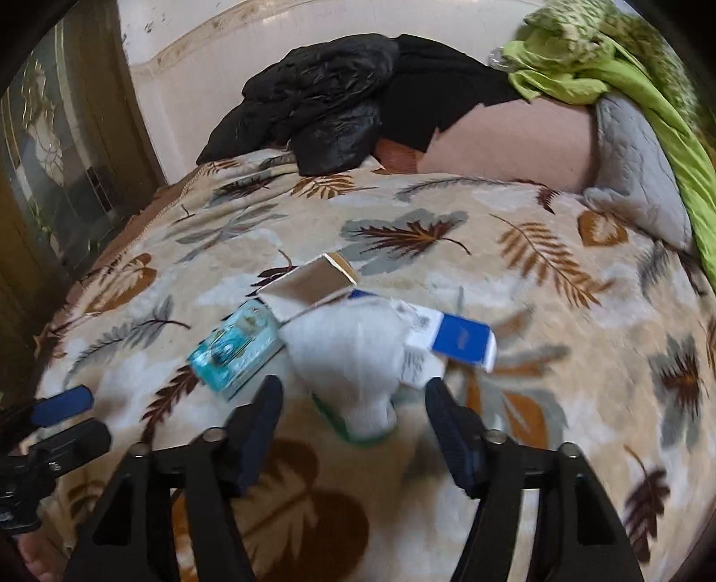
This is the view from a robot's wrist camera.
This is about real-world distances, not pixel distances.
d(the spot at <396, 345>, the spot at <355, 387>) = 28 mm.
the spot at <183, 464> or the spot at <363, 340> in front = The spot at <183, 464>.
lens-to-spot at <355, 387> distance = 126 mm.
